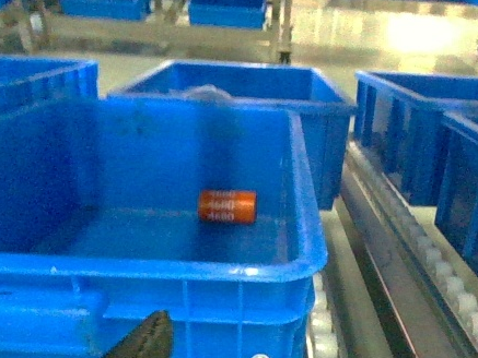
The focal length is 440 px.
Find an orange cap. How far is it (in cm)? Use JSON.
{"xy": [220, 204], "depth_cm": 59.5}
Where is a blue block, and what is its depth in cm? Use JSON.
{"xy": [401, 106], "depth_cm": 73.0}
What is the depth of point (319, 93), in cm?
87.2
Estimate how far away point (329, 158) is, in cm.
65.4
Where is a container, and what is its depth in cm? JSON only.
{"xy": [300, 90], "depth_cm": 98.9}
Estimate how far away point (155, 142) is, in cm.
59.6
